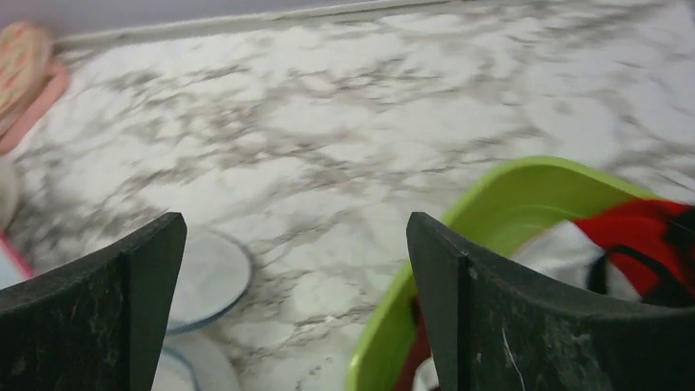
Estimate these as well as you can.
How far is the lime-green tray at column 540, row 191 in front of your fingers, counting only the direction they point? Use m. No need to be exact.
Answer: 0.13m
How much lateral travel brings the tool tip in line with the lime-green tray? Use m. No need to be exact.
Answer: right: 0.20m
